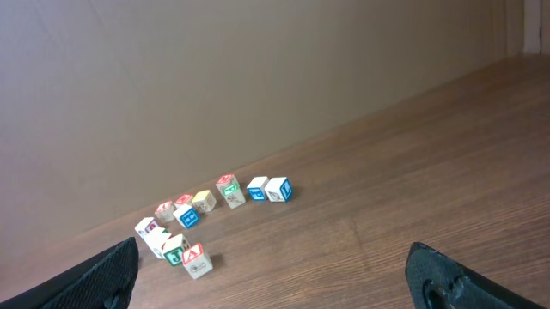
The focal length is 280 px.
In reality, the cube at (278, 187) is 45 mm wide.
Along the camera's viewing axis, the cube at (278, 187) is 444 mm out.
